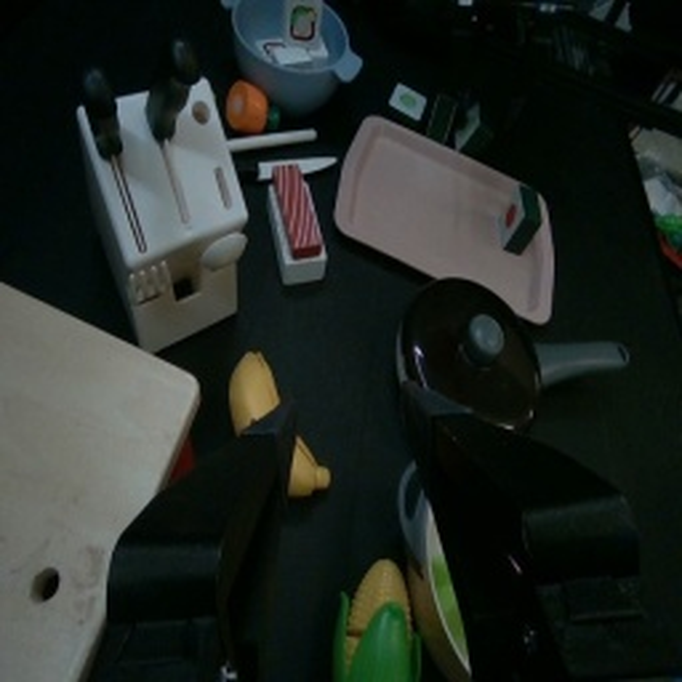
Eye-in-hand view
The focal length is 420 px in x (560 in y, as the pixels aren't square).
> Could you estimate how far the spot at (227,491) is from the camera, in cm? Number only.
6.5
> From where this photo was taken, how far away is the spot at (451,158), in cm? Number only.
49.8
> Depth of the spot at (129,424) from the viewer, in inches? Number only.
8.7
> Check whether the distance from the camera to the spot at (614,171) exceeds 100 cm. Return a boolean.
False
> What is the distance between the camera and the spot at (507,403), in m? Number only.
0.325
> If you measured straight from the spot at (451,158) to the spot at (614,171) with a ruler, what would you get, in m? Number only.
0.254
